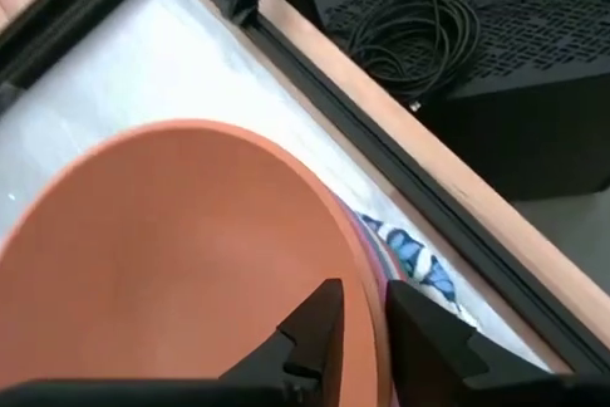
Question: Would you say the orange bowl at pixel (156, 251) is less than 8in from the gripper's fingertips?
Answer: Yep

